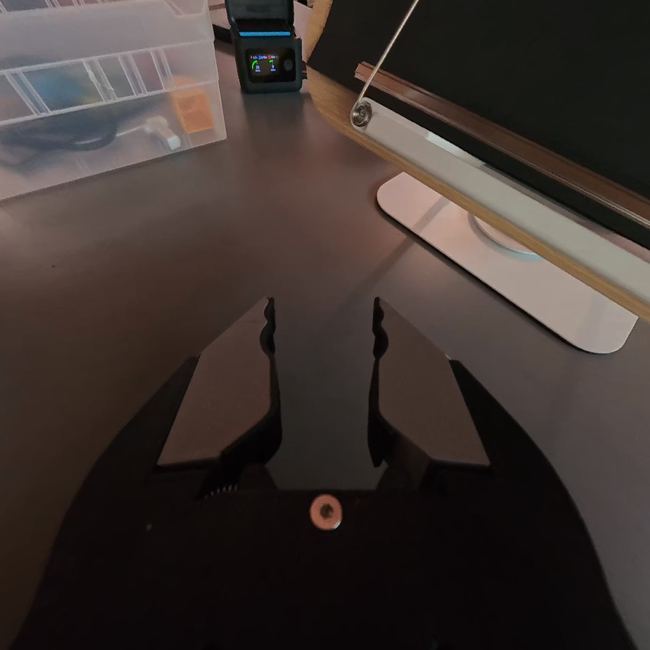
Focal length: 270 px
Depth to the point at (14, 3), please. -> The depth is 0.267 m.
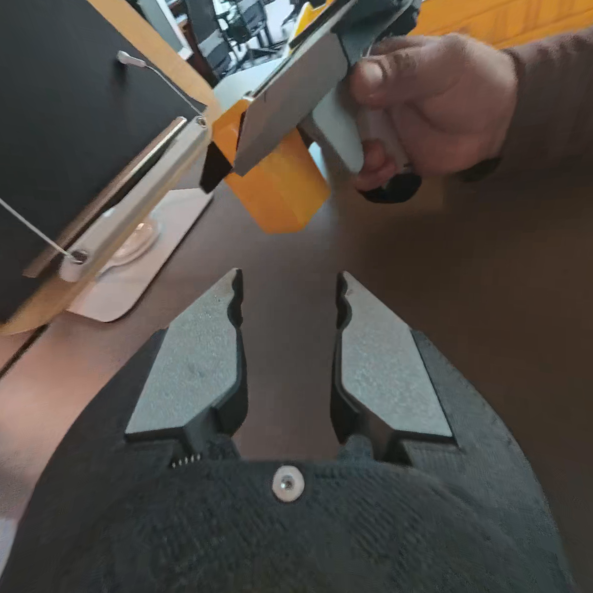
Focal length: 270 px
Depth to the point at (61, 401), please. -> The depth is 0.251 m.
